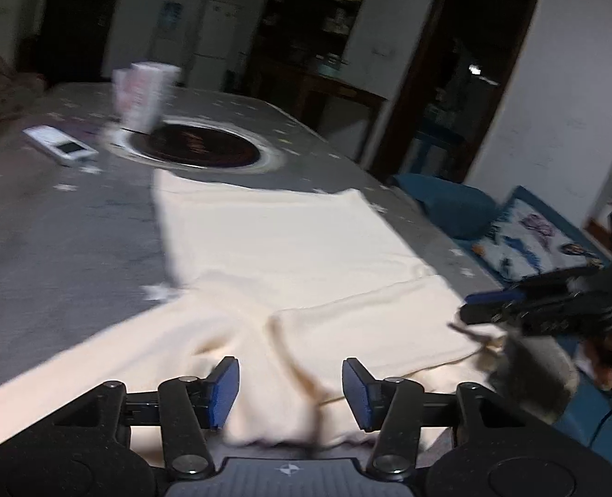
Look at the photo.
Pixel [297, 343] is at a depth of 22.3 cm.
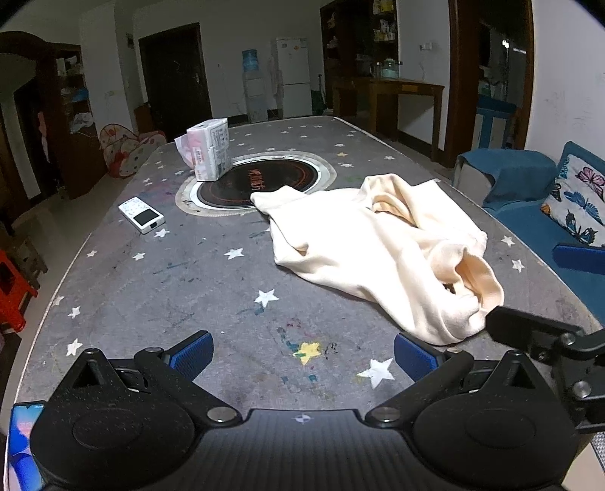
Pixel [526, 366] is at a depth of 6.9 cm.
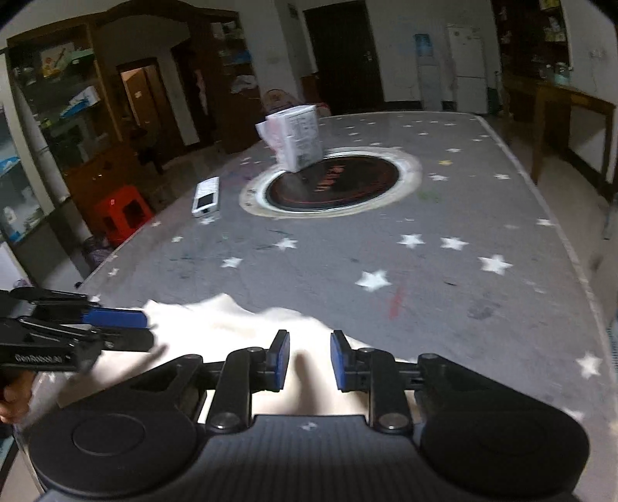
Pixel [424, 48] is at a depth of 314.7 cm.
